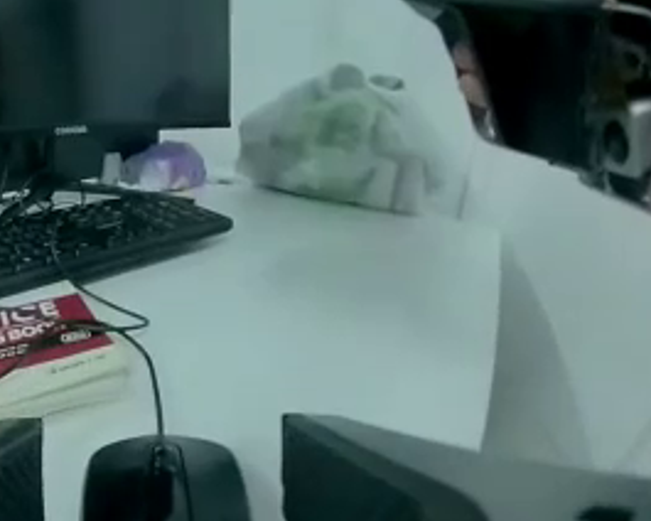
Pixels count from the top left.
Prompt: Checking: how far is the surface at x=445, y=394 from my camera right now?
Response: roughly 23.1 cm

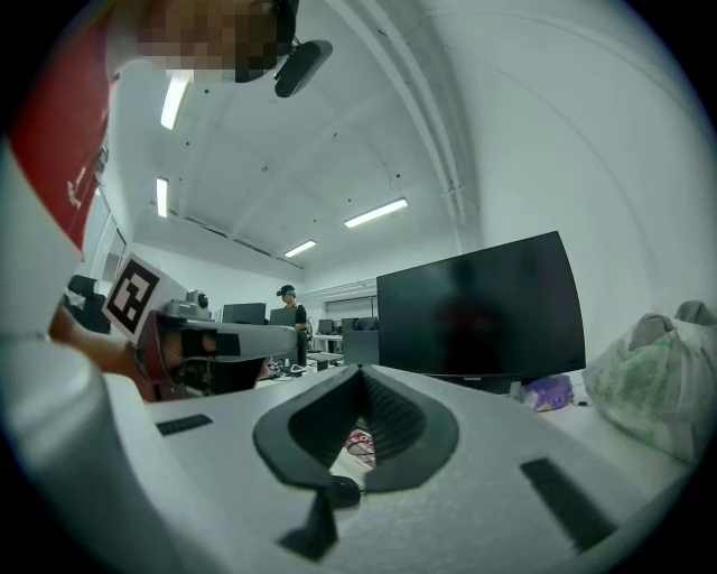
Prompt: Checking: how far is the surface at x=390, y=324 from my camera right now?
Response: roughly 58.1 cm

